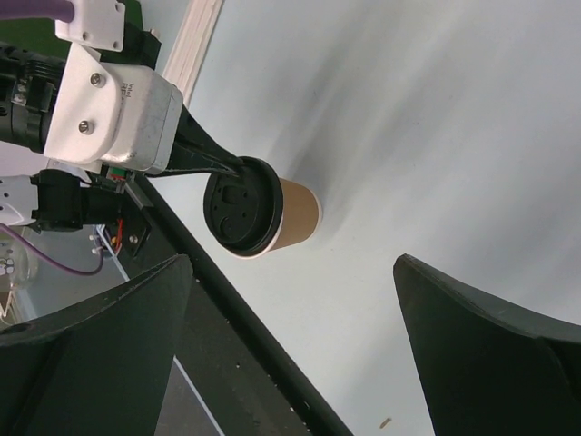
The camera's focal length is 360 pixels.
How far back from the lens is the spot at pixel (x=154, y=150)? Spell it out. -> sixteen centimetres
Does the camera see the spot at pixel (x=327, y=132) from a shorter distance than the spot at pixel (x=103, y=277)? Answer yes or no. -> yes
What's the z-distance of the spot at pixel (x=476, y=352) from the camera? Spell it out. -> eight centimetres
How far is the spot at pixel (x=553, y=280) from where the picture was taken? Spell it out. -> twenty-seven centimetres
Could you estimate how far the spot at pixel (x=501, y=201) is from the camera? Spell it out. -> twenty-nine centimetres
